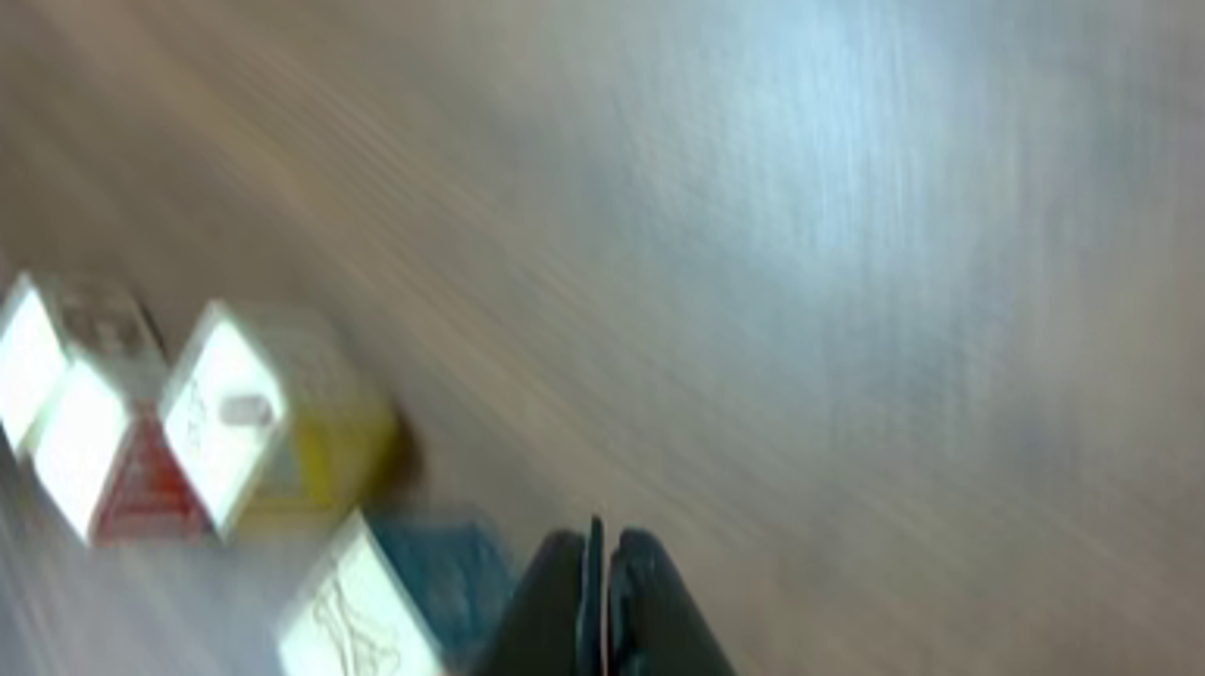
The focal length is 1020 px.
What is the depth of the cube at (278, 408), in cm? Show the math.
Physical size ~ 3.7 cm
Edges: (191, 477), (344, 357)
Size in the image = sqrt((344 - 191)**2 + (477 - 357)**2) = 194 px
Distance = focal length * physical size / size in the image = 1020 * 3.7 / 194 = 19.5 cm
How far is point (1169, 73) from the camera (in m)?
0.138
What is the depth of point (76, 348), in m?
0.240
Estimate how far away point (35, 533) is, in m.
0.283
